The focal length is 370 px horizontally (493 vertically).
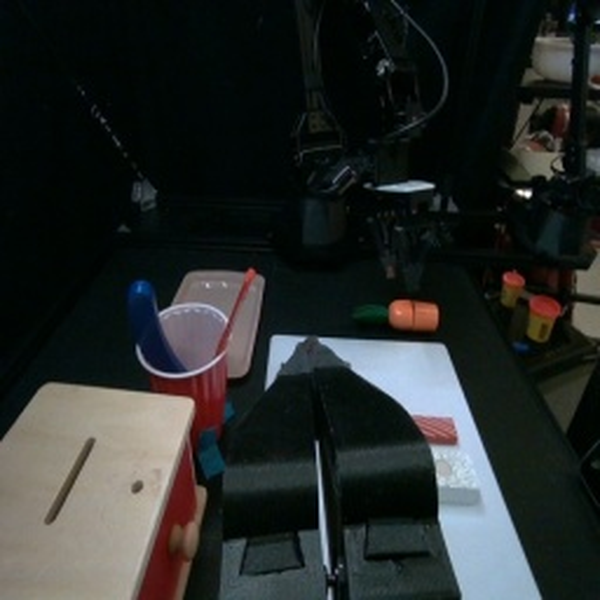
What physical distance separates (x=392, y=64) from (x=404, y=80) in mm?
25

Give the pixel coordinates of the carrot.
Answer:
(401,312)

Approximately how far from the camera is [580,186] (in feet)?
1.970

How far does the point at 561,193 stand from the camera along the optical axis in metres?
0.621

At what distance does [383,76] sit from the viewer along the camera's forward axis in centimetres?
53.2

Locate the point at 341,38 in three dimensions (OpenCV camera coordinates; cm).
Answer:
(8.0, -39.7, 73.0)

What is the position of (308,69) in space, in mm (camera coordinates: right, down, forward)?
(12, -302, 630)

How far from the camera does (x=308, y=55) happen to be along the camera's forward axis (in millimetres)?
623

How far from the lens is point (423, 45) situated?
80.8 cm

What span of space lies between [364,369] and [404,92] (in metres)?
0.309

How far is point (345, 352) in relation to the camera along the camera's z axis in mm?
556

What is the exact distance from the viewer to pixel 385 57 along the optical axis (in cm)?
53.2

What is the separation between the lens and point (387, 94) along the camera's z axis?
53.2cm
